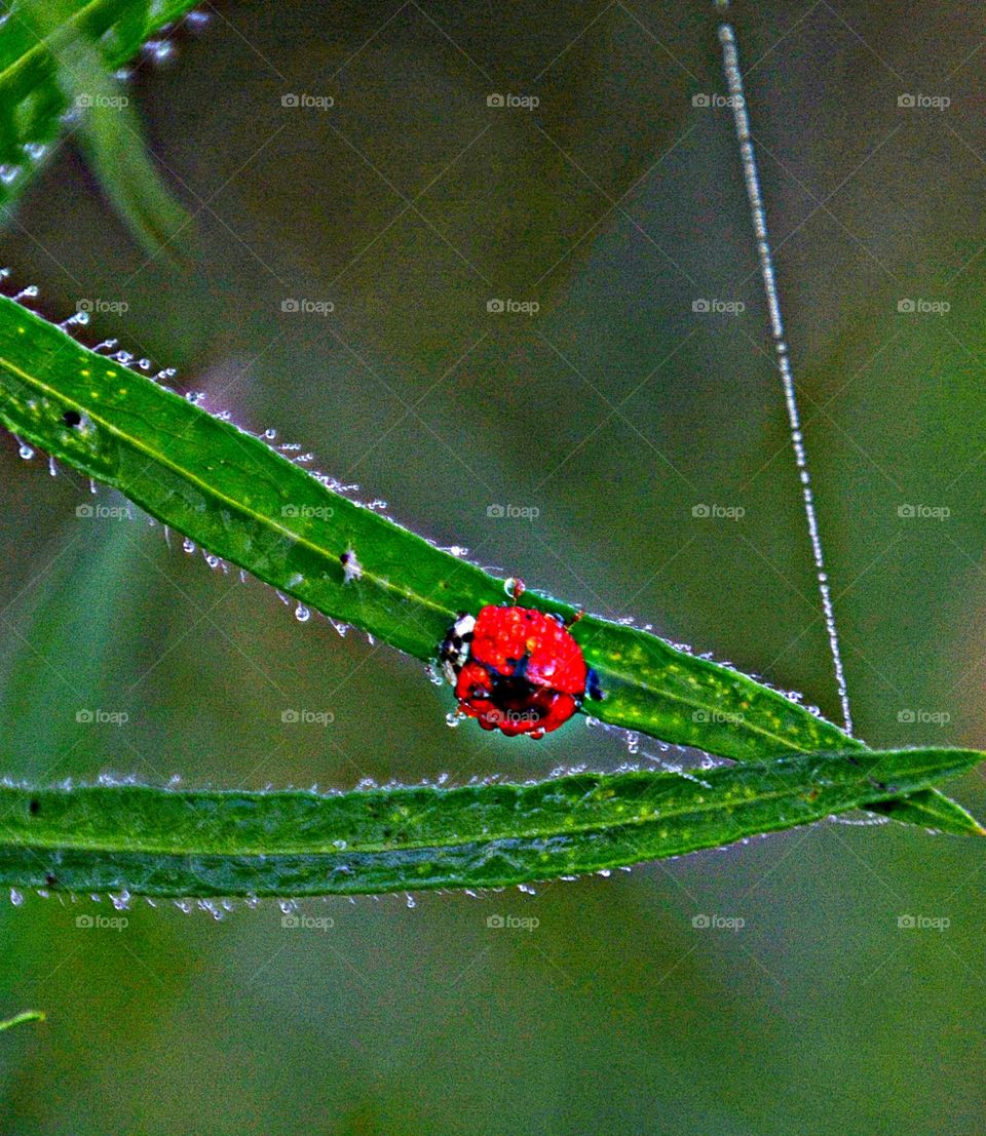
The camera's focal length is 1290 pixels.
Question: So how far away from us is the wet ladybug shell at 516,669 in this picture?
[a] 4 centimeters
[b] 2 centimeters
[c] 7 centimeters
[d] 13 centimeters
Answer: a

